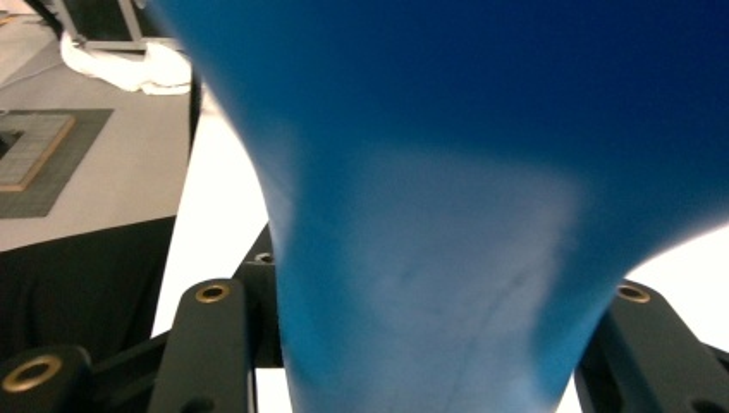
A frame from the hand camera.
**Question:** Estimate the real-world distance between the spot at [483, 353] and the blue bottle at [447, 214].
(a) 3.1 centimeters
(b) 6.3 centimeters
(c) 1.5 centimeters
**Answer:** a

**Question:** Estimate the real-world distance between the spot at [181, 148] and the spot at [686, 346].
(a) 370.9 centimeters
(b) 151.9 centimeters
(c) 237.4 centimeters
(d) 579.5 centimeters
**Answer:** b

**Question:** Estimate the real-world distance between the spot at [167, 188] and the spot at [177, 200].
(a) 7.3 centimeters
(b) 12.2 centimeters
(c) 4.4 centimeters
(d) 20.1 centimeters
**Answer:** a

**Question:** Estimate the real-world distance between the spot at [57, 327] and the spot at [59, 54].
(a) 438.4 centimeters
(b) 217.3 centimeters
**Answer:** b

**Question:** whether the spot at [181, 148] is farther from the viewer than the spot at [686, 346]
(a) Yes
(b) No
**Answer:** a

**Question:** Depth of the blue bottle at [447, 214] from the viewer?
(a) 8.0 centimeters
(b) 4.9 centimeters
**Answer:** b

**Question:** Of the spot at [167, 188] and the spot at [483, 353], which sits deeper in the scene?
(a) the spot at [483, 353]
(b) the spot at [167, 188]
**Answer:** b

